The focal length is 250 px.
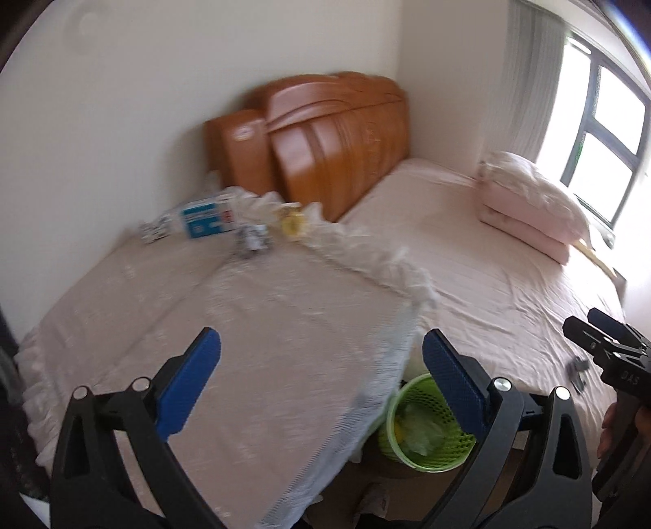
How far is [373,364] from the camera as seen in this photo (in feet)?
0.976

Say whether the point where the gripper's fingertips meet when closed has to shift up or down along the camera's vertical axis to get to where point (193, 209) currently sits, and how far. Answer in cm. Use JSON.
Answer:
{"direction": "up", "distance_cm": 14.1}

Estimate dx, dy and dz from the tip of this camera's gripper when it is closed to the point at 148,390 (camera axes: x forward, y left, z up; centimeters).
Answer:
(-7.0, 5.6, -0.6)

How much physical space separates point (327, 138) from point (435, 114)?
3.765 feet

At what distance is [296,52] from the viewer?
0.624m

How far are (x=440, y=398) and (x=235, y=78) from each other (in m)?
1.086

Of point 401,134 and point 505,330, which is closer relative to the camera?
point 505,330

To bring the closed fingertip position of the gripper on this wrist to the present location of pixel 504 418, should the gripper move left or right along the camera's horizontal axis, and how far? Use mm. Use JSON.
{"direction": "right", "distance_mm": 55}

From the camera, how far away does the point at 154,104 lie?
0.384 meters

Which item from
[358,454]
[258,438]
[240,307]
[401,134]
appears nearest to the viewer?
[258,438]

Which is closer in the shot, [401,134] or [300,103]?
[300,103]

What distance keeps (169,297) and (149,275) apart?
8.5 centimetres

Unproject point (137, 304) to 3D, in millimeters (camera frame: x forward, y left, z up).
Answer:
(342, 315, -67)

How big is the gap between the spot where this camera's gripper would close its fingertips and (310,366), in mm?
187

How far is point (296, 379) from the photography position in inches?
11.10

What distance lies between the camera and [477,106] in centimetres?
118.6

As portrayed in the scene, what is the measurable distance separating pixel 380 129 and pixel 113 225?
3.883ft

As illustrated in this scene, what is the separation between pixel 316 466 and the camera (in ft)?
0.714

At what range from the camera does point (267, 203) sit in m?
0.529

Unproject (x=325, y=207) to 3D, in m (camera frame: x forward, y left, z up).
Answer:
(0.888, -0.015, 0.209)

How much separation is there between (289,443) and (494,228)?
1.316 meters

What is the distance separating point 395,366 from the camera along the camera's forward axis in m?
0.314

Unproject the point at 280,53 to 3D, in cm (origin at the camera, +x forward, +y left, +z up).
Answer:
(58.1, 13.0, 67.8)

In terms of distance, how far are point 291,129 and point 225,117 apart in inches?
8.61

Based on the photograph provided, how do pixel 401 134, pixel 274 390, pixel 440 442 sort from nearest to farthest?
pixel 274 390
pixel 440 442
pixel 401 134

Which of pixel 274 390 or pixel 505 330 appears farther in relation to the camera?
pixel 505 330

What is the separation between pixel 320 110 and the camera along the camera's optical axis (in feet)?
2.436
